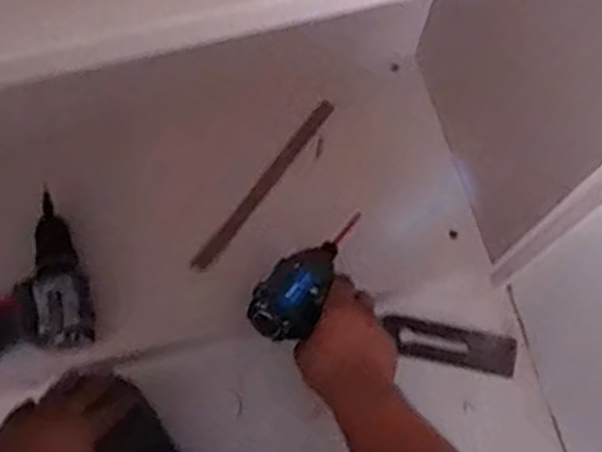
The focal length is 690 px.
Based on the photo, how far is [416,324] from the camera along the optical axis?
0.896 meters

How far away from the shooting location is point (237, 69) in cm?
90.0

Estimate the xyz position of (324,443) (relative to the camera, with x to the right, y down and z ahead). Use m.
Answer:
(0.028, 0.260, 0.831)

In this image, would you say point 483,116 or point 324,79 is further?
point 324,79

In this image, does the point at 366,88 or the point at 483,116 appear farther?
the point at 366,88

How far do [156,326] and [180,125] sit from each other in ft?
0.833

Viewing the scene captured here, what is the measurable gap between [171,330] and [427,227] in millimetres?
336

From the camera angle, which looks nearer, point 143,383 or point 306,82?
point 143,383

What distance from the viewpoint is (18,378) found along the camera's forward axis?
0.796m

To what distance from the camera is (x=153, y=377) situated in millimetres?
829

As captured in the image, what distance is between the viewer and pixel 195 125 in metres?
0.883

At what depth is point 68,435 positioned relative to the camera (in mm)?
655

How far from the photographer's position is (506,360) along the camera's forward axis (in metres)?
0.879

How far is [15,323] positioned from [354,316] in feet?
1.296

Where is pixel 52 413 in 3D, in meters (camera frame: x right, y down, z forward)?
(-0.243, 0.184, 0.670)

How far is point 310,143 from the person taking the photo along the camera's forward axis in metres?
0.895

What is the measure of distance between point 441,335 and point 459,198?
180mm

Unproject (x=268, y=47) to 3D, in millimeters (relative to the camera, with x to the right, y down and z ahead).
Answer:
(-43, -233, 904)

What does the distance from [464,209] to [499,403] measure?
24.0cm

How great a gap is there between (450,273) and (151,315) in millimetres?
372

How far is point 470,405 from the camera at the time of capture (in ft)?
2.828
